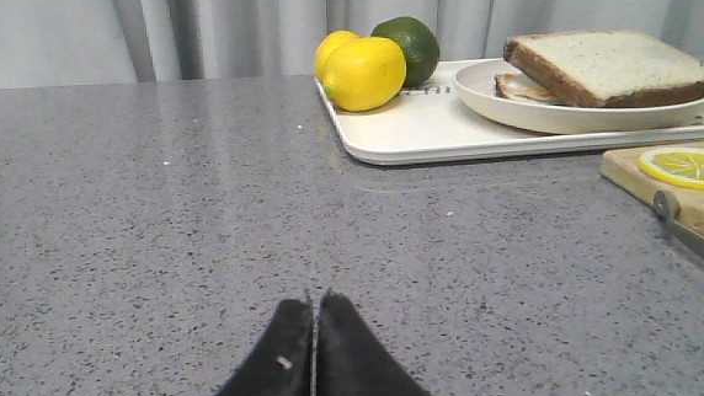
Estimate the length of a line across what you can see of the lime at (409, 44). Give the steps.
Actual size: about 6.7 cm
Endpoints: (393, 19), (429, 77)
Apparent size = sqrt((429 - 393)^2 + (77 - 19)^2) = 68 px
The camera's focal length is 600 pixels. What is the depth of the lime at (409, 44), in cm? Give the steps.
Distance from the camera = focal length * actual size / apparent size = 600 * 6.7 / 68 = 59.1 cm
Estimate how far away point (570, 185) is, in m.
0.38
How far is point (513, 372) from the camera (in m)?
0.22
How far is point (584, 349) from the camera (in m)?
0.23
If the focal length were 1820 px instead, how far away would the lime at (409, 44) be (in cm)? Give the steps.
Distance from the camera = focal length * actual size / apparent size = 1820 * 6.7 / 68 = 179.3 cm
